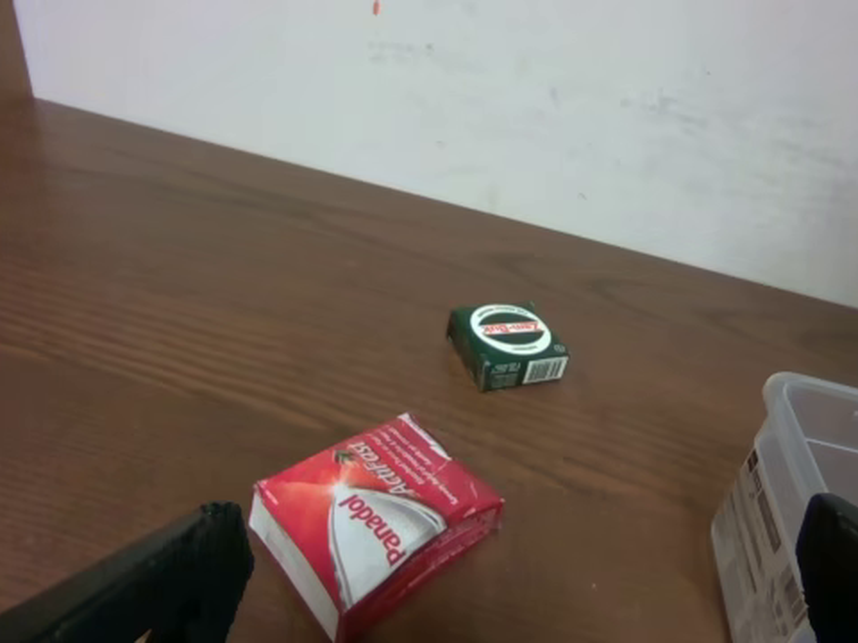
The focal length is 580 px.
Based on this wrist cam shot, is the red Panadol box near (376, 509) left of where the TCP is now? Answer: Yes
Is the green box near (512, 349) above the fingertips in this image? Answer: Yes.
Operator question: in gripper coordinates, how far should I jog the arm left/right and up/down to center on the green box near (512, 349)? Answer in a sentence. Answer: It's 0.2 cm to the right and 10.8 cm down in the gripper's frame.
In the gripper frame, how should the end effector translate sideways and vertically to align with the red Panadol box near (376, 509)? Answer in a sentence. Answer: The gripper should go 5.5 cm to the left and 10.4 cm down.
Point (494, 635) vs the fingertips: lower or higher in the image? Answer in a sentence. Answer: Point (494, 635) is lower in the image.
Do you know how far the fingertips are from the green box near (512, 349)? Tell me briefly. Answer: About 28.0 cm from the green box near (512, 349).
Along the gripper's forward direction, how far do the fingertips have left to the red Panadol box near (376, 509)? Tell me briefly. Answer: About 11.1 cm, forward only.
